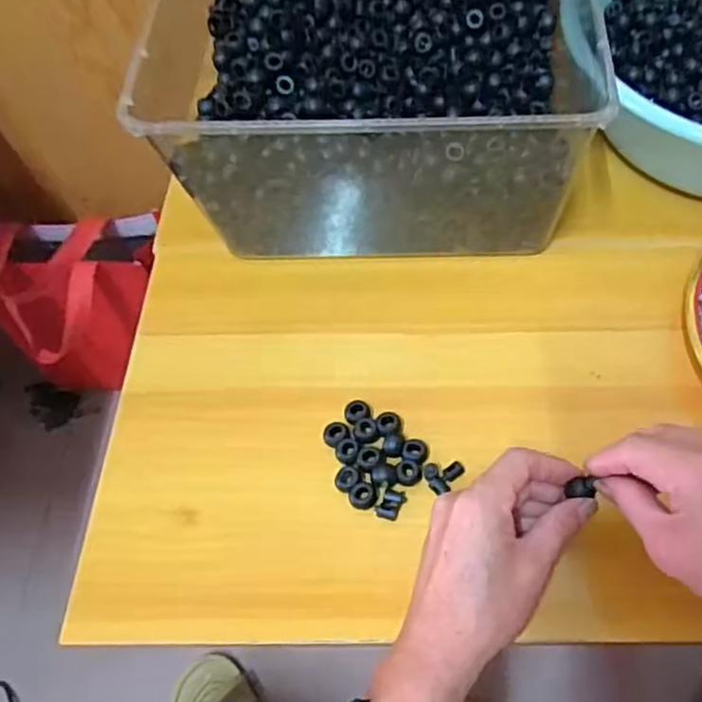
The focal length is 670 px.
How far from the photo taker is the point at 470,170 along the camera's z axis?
46.6 centimetres

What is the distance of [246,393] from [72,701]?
2.025 ft

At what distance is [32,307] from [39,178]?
0.598 ft

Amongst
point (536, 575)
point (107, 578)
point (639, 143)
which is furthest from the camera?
point (639, 143)

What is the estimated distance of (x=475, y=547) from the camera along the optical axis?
33.7 centimetres

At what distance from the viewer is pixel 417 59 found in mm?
575

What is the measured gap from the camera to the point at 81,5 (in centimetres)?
71.3

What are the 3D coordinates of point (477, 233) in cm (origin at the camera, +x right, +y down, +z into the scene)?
(9.6, -8.7, 50.1)

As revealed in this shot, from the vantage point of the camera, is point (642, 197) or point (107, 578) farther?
point (642, 197)

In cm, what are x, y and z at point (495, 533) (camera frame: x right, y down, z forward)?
(7.7, 9.6, 33.8)

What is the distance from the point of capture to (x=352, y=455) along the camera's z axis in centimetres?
44.1

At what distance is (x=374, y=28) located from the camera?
1.923 feet

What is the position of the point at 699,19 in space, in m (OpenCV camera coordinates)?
(0.284, -0.269, 0.532)

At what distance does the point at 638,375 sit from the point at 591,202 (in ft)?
0.559

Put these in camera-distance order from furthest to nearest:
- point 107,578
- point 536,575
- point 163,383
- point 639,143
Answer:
point 639,143
point 163,383
point 107,578
point 536,575

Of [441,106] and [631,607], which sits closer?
[631,607]

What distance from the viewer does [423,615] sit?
0.345 m

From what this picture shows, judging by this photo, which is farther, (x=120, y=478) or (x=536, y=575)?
(x=120, y=478)

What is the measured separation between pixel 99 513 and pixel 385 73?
401 mm

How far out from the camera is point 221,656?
0.867 meters

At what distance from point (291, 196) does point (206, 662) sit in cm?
64.3

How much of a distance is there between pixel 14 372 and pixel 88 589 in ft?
2.430

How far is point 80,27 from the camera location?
0.730 metres
